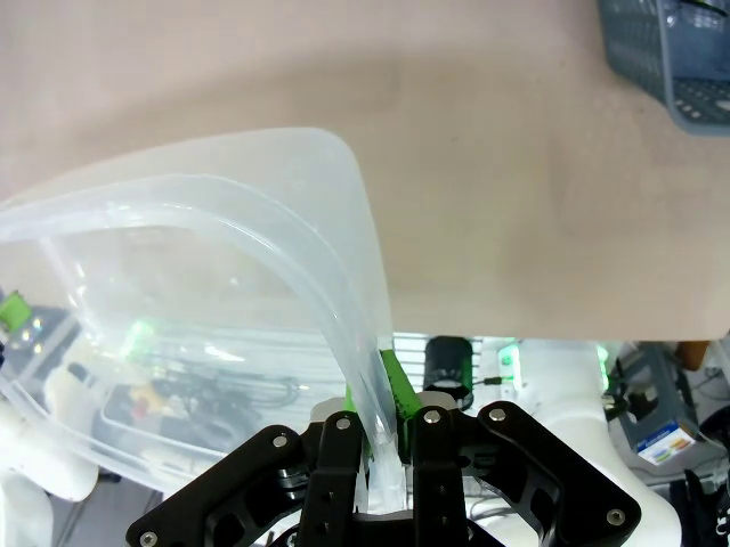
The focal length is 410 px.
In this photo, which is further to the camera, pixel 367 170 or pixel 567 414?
pixel 567 414

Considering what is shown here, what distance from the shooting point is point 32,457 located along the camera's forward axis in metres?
0.47

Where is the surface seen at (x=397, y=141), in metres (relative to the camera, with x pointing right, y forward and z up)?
(0.027, 0.332, 0.117)

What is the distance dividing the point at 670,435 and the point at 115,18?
1794 mm

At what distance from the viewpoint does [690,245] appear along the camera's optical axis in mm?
330

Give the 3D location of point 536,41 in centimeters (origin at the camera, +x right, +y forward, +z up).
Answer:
(13.0, 26.1, 18.3)

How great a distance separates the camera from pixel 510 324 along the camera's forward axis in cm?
42.8

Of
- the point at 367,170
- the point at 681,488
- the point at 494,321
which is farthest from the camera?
the point at 681,488

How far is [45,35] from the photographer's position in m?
0.29

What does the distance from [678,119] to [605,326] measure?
0.29m

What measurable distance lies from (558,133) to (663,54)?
13.2 centimetres

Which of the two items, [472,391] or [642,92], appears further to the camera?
[472,391]

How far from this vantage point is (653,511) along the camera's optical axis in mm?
338

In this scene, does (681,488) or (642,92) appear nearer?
(642,92)

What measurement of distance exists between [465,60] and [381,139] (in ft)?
0.32

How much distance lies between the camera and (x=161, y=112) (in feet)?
1.12

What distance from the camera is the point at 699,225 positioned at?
0.32m

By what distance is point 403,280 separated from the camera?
1.369 feet

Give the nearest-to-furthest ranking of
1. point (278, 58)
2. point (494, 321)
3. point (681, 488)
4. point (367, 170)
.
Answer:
point (278, 58)
point (367, 170)
point (494, 321)
point (681, 488)

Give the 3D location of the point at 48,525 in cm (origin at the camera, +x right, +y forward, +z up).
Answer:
(-69.6, 60.0, -53.6)

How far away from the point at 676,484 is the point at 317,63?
288.6 cm

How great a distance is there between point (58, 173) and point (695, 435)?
6.448ft

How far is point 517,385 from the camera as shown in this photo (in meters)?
0.57
